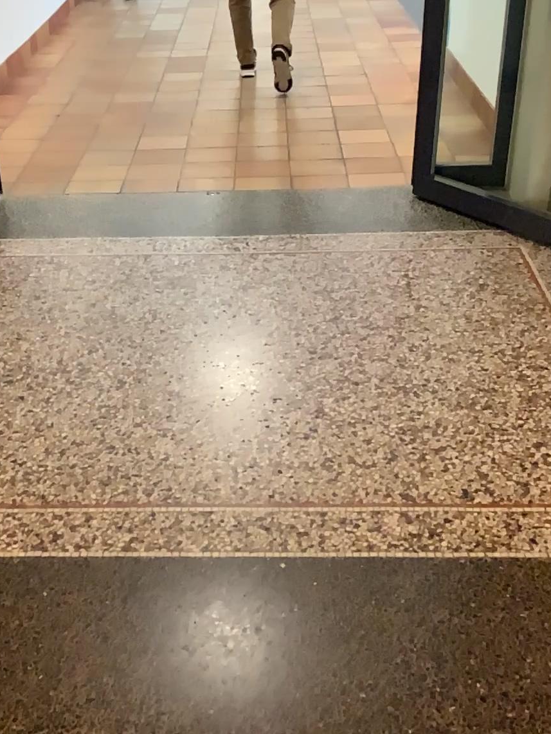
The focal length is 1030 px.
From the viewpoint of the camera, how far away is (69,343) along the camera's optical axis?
322cm

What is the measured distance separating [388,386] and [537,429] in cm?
44

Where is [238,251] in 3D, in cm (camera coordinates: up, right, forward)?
(44, -14, 390)

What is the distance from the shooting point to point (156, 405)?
2.87m

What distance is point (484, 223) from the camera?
162 inches

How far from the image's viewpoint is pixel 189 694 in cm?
190

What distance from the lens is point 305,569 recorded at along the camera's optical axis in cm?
224

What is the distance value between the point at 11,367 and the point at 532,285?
1.78 m

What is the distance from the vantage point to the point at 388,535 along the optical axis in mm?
2342

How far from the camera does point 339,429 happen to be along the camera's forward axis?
2754 mm

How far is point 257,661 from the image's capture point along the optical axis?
198 centimetres

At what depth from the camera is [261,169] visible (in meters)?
4.71

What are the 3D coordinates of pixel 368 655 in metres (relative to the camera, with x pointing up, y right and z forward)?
(-0.56, 0.18, 2.00)

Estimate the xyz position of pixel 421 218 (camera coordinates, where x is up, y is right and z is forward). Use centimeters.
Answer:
(60, 58, 420)
